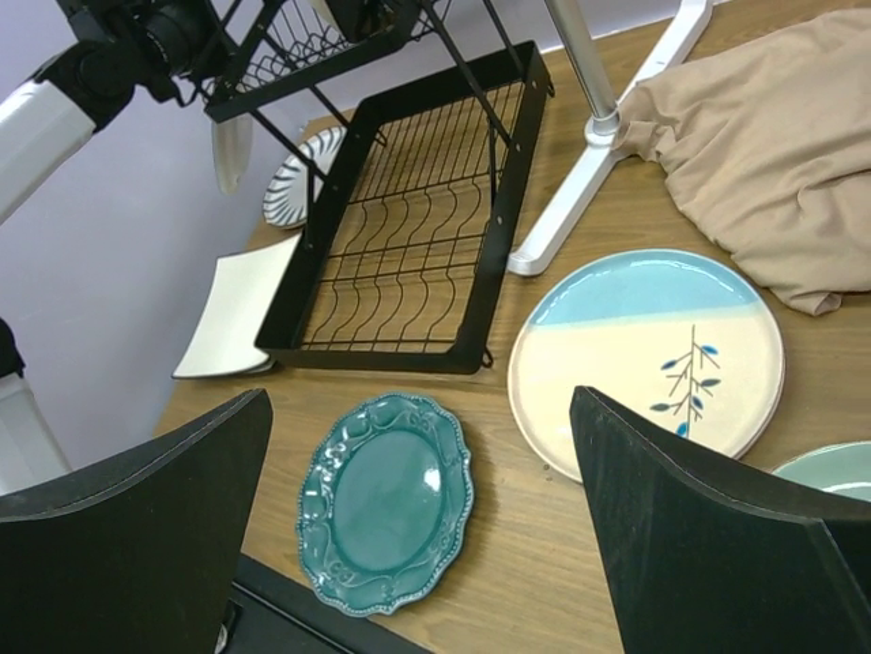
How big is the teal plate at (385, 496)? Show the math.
Actual size ≈ 20.0 cm
Opposite edges: (354, 616), (414, 395)
Size in the image = √((414 − 354)² + (616 − 395)²) = 229 px
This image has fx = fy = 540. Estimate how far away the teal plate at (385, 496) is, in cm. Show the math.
Distance from the camera = focal length × actual size / size in the image = 540 × 20.0 / 229 = 47.2 cm
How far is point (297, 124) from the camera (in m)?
1.037
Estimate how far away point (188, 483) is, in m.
0.101
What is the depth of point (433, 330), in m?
0.563
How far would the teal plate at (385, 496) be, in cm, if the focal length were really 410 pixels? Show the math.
Distance from the camera = focal length × actual size / size in the image = 410 × 20.0 / 229 = 35.8 cm
